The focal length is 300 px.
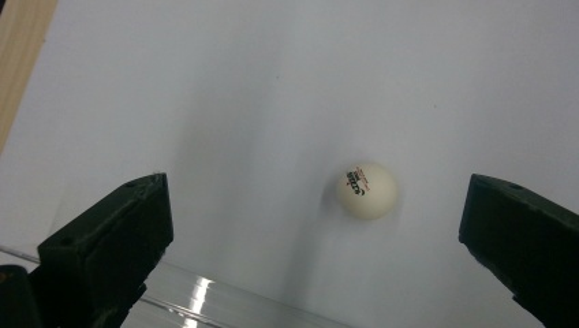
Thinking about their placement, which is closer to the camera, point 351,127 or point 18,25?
point 351,127

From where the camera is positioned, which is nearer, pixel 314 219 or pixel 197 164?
pixel 314 219

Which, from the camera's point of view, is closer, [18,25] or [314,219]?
[314,219]

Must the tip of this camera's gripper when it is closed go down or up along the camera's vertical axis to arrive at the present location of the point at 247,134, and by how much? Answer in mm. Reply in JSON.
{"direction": "up", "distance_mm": 32}

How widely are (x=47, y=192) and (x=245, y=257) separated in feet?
0.663

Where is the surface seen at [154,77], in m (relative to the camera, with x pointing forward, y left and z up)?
(0.274, 0.125, 0.081)

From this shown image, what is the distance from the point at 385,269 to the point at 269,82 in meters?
0.176

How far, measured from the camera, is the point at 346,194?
196 mm

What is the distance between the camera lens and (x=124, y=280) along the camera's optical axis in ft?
0.214

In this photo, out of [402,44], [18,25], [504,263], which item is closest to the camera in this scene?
[504,263]

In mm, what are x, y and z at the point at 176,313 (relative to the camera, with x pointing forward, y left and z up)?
(239, 92, -121)

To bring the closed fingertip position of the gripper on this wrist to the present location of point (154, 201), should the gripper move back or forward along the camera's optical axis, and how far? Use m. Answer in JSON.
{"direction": "back", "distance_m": 0.036}

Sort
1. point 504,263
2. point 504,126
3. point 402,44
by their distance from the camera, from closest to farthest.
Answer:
point 504,263
point 504,126
point 402,44

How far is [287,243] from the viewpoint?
0.234 meters

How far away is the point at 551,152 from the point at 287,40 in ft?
0.719

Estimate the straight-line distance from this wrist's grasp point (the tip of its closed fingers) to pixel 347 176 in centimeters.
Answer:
8.9

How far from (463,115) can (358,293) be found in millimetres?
156

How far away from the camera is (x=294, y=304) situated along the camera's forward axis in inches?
8.93

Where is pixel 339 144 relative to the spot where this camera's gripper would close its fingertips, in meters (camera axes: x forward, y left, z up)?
(0.124, -0.030, 0.023)

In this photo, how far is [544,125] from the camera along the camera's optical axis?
215 mm

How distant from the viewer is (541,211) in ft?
0.211

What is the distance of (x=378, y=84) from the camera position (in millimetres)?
239

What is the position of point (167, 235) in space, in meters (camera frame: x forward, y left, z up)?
(0.083, 0.034, -0.020)

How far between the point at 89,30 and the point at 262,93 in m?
0.195

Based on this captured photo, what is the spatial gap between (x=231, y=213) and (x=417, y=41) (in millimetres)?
206

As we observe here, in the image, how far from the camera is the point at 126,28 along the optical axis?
0.287 meters

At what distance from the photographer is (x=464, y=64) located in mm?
230
